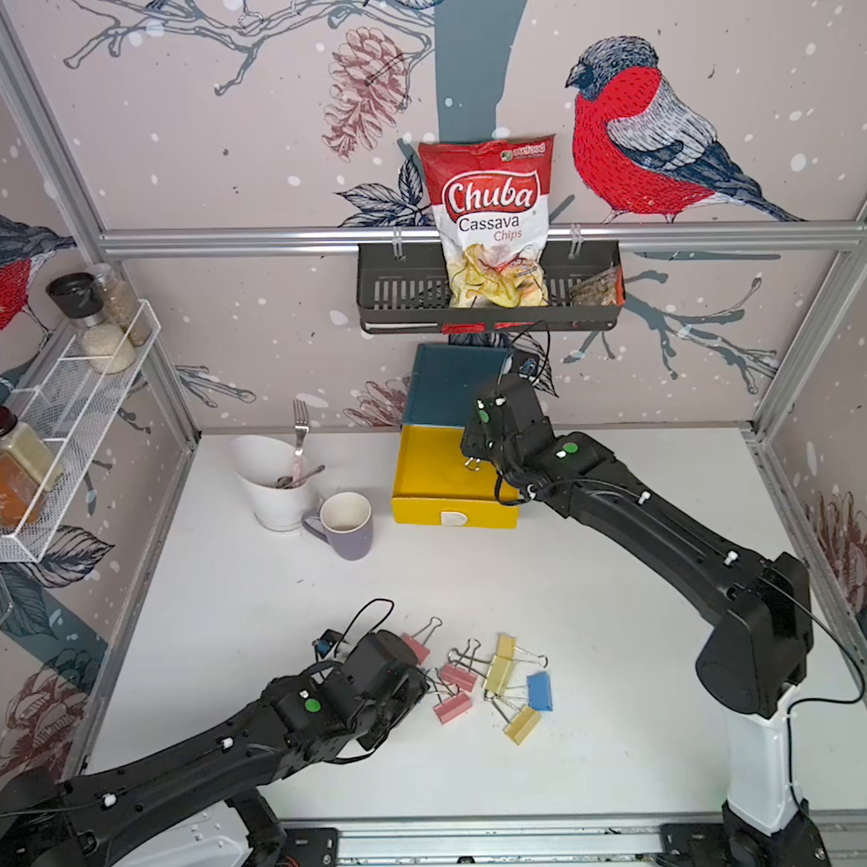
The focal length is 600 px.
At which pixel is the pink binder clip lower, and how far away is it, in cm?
(445, 710), 86.1 cm
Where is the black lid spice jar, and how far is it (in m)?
(106, 347), 0.842 m
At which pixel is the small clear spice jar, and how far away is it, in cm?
(124, 310), 87.4 cm
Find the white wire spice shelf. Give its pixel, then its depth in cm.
(79, 381), 86.5 cm
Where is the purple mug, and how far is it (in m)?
(345, 518), 1.015 m
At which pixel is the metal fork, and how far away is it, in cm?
(301, 411), 104.0 cm
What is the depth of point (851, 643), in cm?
97.9
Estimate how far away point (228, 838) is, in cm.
60.8
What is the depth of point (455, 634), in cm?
94.2
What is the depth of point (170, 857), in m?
0.546
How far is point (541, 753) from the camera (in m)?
0.840
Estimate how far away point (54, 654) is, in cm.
87.3
